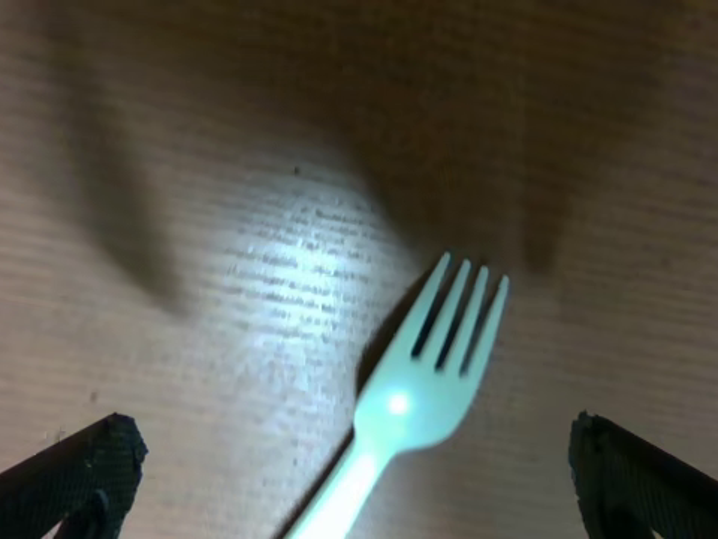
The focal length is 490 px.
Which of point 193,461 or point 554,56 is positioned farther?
point 193,461

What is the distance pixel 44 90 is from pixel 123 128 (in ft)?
0.052

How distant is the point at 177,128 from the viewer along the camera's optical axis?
0.313 feet

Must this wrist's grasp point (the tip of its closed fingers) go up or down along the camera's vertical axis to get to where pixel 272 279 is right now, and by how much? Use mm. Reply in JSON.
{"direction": "up", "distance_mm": 32}

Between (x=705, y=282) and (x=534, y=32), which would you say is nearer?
(x=534, y=32)

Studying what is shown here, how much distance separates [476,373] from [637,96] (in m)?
0.066

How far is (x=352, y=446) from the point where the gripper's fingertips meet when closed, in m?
0.043

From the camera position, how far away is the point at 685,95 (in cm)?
9.4

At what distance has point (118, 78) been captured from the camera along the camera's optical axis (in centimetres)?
9.1

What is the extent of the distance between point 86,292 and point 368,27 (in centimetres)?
8.6

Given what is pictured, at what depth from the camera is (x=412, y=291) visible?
11.3 cm

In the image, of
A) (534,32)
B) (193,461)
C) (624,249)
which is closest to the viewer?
(534,32)

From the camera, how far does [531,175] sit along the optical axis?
0.331ft

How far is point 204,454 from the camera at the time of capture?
13.9cm

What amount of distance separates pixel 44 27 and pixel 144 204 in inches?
1.42

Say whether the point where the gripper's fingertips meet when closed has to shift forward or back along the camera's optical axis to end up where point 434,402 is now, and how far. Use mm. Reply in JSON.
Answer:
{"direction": "forward", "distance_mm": 18}

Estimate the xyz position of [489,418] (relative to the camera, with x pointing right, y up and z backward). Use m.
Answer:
(0.036, -0.041, -0.133)

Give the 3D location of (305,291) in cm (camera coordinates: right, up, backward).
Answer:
(-1.2, -0.5, -11.3)

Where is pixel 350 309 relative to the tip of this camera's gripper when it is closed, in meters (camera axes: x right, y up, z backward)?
(0.000, 0.025, -0.021)

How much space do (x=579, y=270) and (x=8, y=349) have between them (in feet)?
0.463

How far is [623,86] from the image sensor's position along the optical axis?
9.3 centimetres

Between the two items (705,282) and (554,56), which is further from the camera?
(705,282)

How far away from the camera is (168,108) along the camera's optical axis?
0.094 m

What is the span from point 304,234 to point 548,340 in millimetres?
65

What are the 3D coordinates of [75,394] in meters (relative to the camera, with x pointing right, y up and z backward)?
(-0.076, -0.033, -0.128)

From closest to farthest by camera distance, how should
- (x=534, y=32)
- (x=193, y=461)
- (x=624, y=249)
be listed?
(x=534, y=32) → (x=624, y=249) → (x=193, y=461)

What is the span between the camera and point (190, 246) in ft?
0.353
